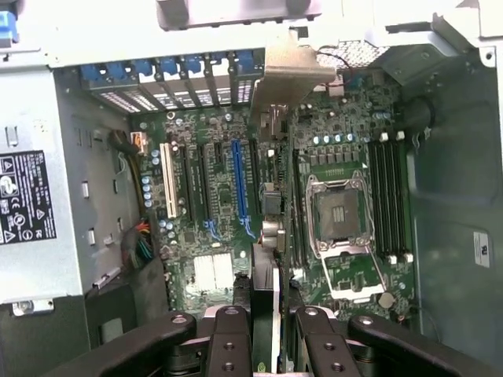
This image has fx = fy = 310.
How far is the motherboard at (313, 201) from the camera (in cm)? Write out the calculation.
Actual size ≈ 31.0 cm
Edge pixels: (154, 219), (407, 191)
Apparent size = √((407 − 154)² + (219 − 191)²) = 255 px
Depth = focal length × actual size ÷ apparent size = 310 × 31.0 ÷ 255 = 37.7 cm
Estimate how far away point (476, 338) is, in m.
0.291
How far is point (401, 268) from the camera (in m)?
0.385
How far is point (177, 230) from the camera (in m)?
0.370
